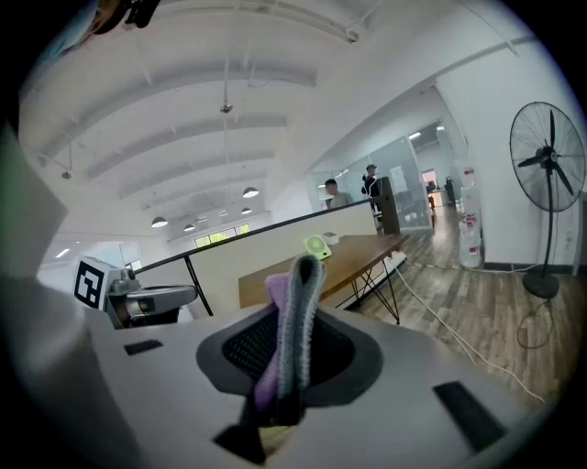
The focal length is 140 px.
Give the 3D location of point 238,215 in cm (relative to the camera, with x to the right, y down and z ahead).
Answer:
(-264.7, -89.7, 602.8)

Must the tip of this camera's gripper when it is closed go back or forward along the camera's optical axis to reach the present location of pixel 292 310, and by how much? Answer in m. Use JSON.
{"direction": "back", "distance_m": 0.023}

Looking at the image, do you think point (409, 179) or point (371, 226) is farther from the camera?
point (409, 179)

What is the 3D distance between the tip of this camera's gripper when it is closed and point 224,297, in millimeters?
963

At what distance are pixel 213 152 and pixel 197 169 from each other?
0.76m

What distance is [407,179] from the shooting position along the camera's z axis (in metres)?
2.82

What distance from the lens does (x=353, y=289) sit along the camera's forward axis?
1.28m

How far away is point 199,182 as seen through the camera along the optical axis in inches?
161.94

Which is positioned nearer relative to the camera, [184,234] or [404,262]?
[404,262]

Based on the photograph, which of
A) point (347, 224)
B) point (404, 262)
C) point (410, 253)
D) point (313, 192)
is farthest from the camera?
point (313, 192)

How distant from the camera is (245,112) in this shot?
2.48m

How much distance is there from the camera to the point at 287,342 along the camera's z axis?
7.9 centimetres

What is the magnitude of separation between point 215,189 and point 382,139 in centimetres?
575.5

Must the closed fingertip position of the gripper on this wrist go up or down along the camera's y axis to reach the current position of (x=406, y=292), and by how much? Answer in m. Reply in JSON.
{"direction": "down", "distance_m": 0.547}

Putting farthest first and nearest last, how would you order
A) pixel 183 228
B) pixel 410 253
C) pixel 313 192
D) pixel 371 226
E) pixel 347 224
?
pixel 183 228 > pixel 313 192 > pixel 410 253 > pixel 371 226 > pixel 347 224

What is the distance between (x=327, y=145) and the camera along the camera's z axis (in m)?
2.40

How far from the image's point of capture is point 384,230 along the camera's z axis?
1.75 m

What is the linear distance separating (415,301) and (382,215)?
1168mm

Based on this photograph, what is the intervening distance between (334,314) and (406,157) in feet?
13.97

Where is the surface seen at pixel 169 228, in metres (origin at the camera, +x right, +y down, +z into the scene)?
(-5.475, -0.290, 4.744)

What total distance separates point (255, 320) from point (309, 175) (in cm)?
455.8

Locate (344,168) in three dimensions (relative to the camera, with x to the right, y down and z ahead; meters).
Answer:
(1.745, -2.411, 4.511)

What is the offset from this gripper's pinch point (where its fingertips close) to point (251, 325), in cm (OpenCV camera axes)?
(-1.9, 0.1, -3.5)

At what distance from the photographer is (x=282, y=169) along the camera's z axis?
14.365ft

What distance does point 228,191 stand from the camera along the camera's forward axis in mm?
5338

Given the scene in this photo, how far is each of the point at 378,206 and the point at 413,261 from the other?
0.96 m

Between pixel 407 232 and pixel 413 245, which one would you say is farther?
pixel 407 232
